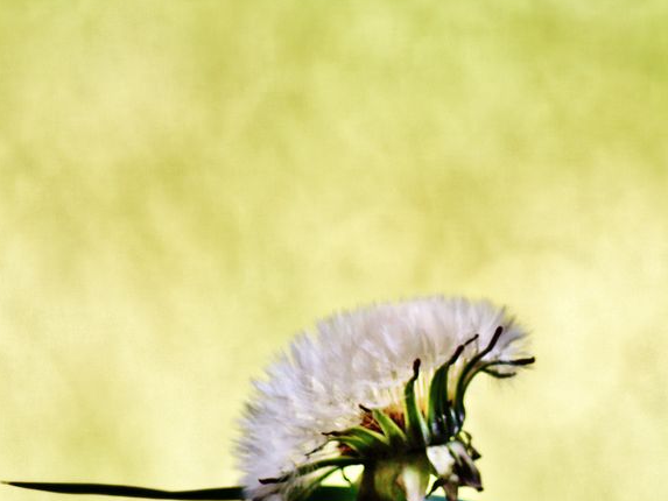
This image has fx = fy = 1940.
From the viewpoint of this photo, the dandelion seed at pixel (374, 406) is 21.5 cm away.
The object referred to as the dandelion seed at pixel (374, 406) is roughly 3.5 cm long.
